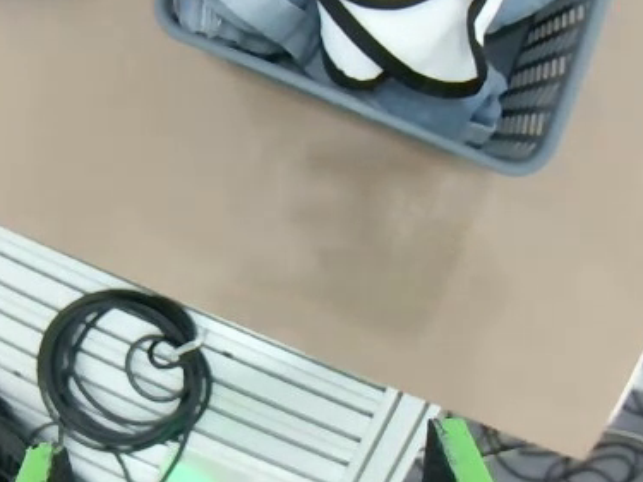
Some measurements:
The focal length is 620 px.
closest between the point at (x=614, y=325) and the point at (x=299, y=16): the point at (x=299, y=16)
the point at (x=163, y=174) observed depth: 437 millimeters
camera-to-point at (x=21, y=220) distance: 442 millimeters
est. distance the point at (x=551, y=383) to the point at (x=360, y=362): 150 millimeters
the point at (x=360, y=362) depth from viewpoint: 452 millimeters
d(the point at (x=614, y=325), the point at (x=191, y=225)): 329 millimeters
